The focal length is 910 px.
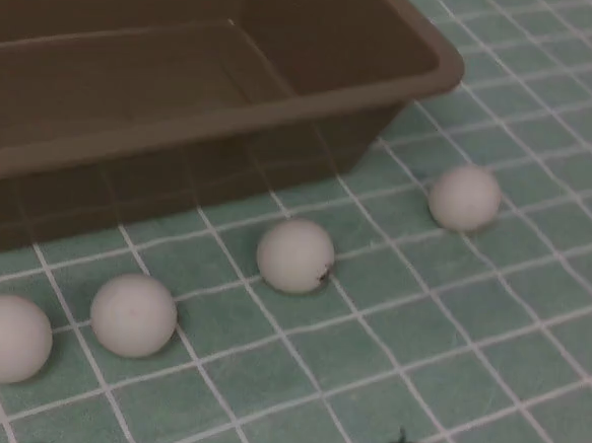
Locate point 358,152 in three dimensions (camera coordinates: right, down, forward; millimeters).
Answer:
(34, -38, 511)

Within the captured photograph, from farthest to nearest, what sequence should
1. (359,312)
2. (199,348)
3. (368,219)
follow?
1. (368,219)
2. (359,312)
3. (199,348)

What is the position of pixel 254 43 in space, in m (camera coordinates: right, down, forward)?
(-0.027, -0.113, 0.592)

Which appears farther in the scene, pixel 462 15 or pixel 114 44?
pixel 462 15

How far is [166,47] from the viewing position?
0.56 metres

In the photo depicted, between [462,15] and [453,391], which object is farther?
[462,15]

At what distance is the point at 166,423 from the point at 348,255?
0.471 ft

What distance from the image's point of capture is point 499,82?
24.60 inches

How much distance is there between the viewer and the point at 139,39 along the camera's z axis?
0.57 m

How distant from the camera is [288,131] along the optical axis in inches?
17.84

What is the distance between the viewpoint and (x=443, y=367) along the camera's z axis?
450 mm

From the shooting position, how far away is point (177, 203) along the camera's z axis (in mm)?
470

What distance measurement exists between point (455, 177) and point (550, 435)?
5.85 inches

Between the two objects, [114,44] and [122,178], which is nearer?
[122,178]

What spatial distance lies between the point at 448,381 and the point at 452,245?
0.09 m

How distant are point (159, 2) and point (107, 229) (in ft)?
0.61

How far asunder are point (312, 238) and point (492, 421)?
120 millimetres

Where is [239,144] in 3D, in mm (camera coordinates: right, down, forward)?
(-28, -38, 449)

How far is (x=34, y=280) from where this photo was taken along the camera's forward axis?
429mm

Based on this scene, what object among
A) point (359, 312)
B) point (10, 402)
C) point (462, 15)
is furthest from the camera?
point (462, 15)

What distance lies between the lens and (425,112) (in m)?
0.58

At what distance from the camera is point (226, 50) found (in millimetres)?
577

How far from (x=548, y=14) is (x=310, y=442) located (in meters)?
0.42
